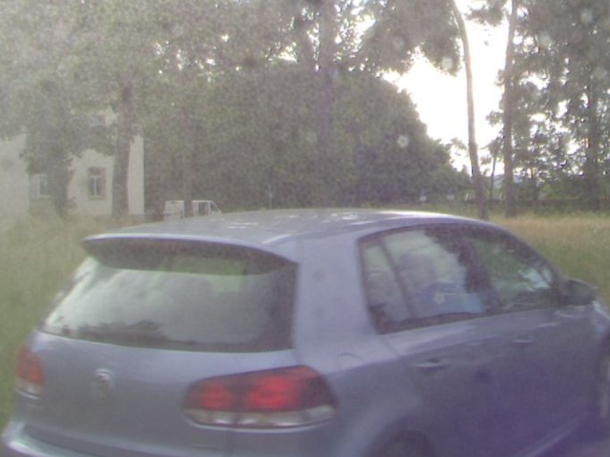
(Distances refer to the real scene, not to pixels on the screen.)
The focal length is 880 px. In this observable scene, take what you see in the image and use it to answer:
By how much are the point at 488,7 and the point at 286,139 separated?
17507 mm

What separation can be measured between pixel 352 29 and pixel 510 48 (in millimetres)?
26849

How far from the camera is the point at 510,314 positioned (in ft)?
14.0

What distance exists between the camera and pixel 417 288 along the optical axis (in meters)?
3.96

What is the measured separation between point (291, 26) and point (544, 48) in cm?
3421

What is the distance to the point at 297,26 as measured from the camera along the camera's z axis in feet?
72.4

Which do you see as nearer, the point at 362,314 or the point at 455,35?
the point at 362,314

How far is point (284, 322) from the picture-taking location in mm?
3122

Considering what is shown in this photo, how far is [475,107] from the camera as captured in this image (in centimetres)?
3706

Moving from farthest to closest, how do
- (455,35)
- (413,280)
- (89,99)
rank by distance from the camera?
(89,99) → (455,35) → (413,280)

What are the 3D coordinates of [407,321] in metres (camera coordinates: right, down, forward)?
(0.45, 0.38, 3.73)

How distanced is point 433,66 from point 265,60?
16.3 ft

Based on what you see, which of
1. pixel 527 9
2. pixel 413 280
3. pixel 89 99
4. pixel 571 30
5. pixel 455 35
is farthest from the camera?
pixel 571 30

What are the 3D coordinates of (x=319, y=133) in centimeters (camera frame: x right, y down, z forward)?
(43, -233, 2255)

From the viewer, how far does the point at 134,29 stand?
23.0 meters

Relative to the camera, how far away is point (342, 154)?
25.1 meters

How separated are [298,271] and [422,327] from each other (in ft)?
2.25

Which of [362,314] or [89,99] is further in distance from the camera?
[89,99]

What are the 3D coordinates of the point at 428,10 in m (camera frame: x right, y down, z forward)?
(1.13, -1.91, 7.90)

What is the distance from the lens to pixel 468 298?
13.4ft

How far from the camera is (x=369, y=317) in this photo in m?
3.42

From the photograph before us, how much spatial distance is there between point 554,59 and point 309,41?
31.7 m

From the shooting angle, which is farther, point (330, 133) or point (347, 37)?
point (347, 37)
